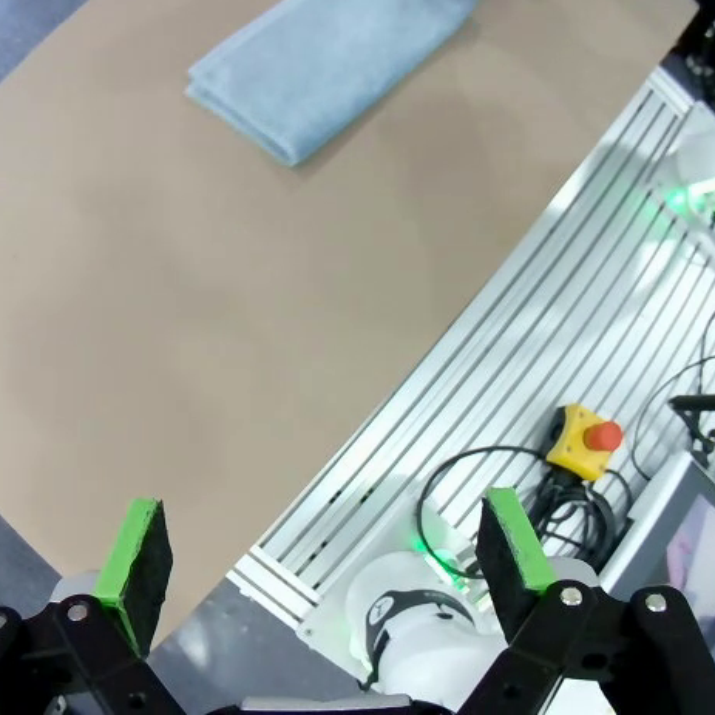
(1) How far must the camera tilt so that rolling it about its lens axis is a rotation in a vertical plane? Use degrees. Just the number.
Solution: 83
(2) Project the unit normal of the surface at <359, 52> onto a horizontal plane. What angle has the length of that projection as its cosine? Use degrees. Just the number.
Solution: 89
